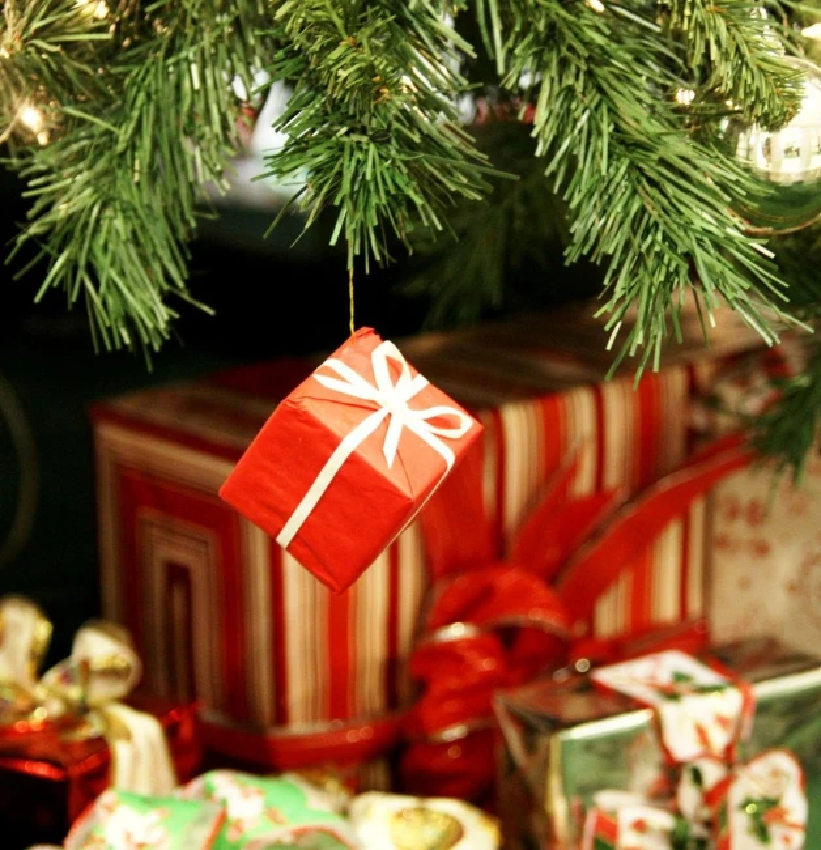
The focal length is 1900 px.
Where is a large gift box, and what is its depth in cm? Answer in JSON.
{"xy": [365, 634], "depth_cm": 82.8}
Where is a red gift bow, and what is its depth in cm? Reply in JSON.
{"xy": [530, 607], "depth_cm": 82.0}
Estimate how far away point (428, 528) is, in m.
0.824
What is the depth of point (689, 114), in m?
0.632
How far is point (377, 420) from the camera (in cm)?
61.4
